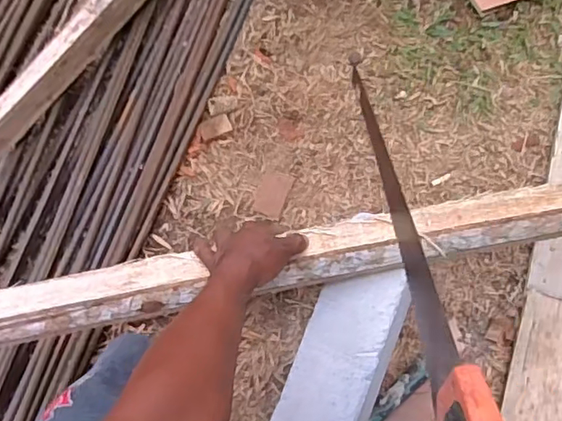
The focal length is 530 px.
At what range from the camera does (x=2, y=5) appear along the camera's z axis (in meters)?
1.215

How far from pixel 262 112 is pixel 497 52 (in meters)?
0.510

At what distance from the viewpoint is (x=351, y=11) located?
1177 mm

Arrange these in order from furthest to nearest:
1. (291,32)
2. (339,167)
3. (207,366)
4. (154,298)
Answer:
(291,32)
(339,167)
(154,298)
(207,366)

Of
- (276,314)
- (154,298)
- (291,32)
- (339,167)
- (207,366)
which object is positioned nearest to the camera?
(207,366)

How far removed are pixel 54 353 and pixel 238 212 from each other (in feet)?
1.282

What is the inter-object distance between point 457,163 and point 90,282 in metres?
0.716

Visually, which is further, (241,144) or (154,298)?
(241,144)

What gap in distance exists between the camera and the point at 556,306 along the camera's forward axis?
87.2cm

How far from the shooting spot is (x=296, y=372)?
642mm

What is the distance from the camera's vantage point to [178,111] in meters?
1.063

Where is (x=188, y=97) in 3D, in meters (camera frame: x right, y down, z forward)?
(-0.174, -0.210, 1.079)

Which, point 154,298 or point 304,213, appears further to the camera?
point 304,213

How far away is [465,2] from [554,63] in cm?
23.0

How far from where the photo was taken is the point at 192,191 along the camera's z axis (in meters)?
1.016

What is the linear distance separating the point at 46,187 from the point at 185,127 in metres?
0.273

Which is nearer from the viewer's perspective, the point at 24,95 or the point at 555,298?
the point at 555,298

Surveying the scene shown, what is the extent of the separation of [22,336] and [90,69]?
651 millimetres

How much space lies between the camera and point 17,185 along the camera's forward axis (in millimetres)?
1019

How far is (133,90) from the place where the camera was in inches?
42.71

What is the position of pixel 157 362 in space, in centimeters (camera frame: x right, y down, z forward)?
(-8.7, 10.9, 37.3)

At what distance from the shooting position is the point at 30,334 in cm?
62.8

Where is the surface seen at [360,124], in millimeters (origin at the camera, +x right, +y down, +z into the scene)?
(160, -163, 1070)
